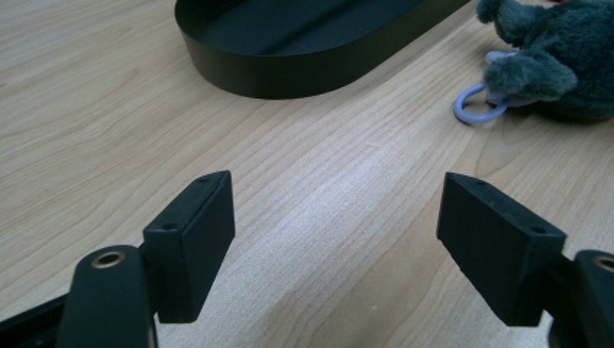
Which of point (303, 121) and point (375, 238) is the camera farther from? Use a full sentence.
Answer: Measured from the camera, the farther of point (303, 121) and point (375, 238) is point (303, 121).
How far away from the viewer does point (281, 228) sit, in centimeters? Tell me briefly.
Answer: The picture puts point (281, 228) at a depth of 14.4 cm.
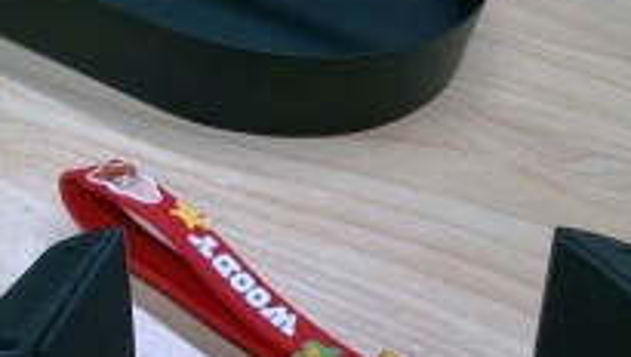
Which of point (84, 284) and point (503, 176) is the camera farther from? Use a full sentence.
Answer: Measured from the camera, the farther of point (84, 284) and point (503, 176) is point (503, 176).
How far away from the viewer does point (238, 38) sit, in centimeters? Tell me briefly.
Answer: The picture puts point (238, 38) at a depth of 23.5 cm.
